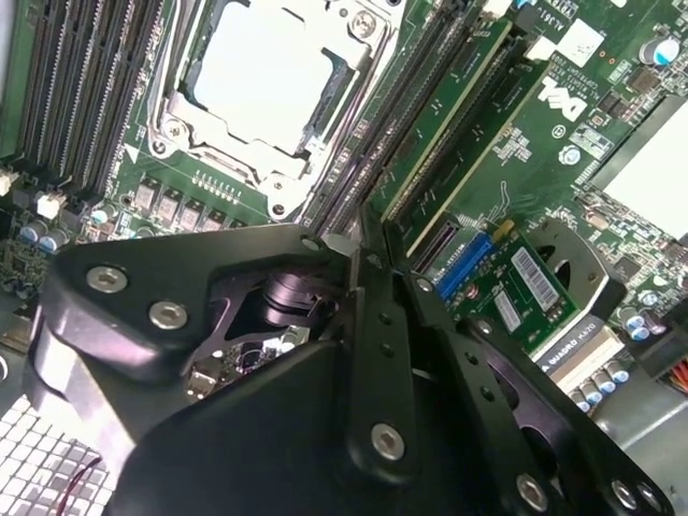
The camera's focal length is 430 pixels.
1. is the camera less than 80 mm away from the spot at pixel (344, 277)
No.
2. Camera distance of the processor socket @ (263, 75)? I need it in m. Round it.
0.16 m.
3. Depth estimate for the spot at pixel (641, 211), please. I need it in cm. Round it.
18 cm.
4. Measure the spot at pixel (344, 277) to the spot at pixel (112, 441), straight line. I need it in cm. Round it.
7 cm.
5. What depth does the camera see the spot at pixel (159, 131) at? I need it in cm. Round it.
17 cm.
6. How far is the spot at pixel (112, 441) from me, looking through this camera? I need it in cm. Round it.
6 cm.
